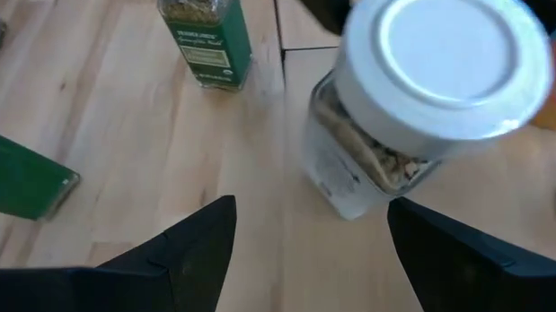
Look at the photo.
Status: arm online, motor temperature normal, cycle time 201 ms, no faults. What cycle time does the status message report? 201 ms
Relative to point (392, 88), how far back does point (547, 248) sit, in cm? 7.7
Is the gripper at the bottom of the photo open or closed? It is open
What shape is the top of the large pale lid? Round
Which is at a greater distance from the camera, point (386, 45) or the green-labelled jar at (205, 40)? green-labelled jar at (205, 40)
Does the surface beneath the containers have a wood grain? Yes, it does
